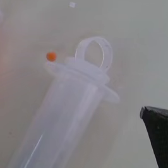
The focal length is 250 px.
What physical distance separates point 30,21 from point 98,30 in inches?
2.28

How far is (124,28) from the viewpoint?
22.5 centimetres

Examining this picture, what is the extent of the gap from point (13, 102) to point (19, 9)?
0.266 ft

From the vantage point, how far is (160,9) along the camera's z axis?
240 mm

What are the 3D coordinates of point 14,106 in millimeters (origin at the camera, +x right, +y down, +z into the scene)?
(-53, 17, 189)

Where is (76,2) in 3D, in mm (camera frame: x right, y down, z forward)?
(-7, -70, 223)

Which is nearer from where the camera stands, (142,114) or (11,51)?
(142,114)

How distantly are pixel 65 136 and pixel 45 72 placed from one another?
0.054 meters

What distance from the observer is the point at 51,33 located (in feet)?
0.693

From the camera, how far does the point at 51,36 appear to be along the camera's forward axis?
0.210 m

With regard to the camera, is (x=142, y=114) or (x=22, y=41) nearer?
(x=142, y=114)

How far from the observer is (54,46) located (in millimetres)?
208

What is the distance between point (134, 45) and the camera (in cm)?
22.3

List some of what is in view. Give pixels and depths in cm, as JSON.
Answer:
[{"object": "syringe", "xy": [50, 149], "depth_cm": 18.3}]

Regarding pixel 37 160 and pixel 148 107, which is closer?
pixel 148 107

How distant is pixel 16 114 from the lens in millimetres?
187

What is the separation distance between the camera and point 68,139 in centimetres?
18.7

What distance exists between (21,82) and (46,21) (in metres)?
0.058
